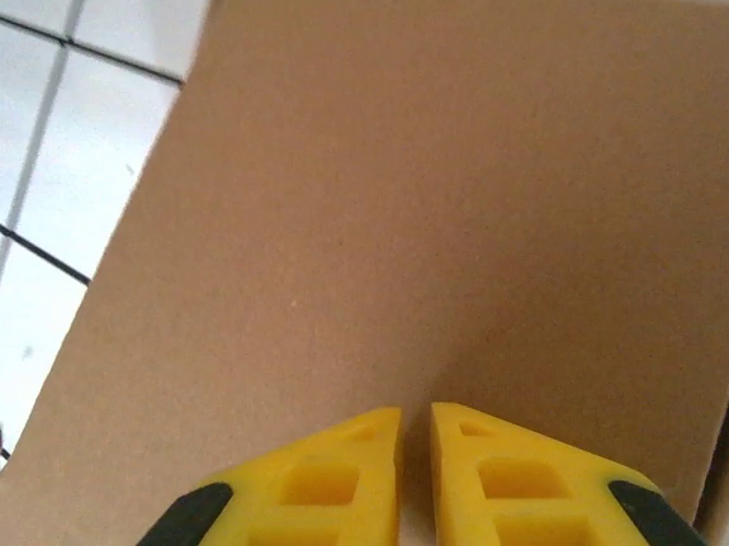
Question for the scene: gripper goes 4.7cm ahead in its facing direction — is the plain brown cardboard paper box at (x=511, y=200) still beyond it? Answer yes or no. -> no
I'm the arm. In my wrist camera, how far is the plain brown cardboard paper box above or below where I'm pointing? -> up: 3.7cm
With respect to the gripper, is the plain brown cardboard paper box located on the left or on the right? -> right
